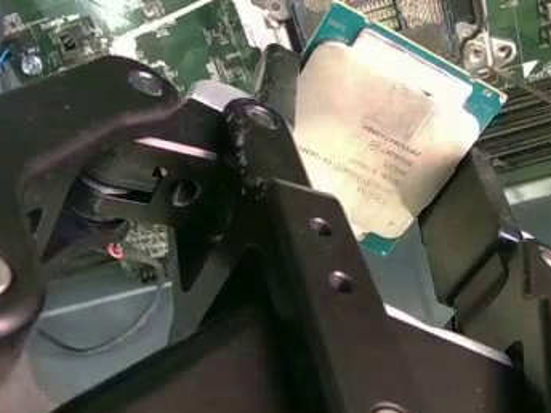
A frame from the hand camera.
(1) Between pixel (244, 20) and pixel (84, 108), what's closest to the camera? Return JSON.
Solution: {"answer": "pixel (84, 108)"}
(2) depth of pixel (316, 60)
(Unit: meters) Return JSON.
Solution: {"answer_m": 0.132}
(3) is pixel (132, 213) further away than 0.04 metres from cam
Return JSON.
Solution: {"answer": true}
(4) Give me the depth of pixel (76, 15). (Unit: meters) Return JSON.
Solution: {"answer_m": 0.246}
(5) farther from camera: pixel (223, 274) or pixel (329, 167)? Return JSON.
Solution: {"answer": "pixel (329, 167)"}
(6) Estimate, in the real 3D scene, the distance from pixel (76, 15) to pixel (223, 274). (Unit: meters) Return JSON.
Solution: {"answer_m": 0.185}
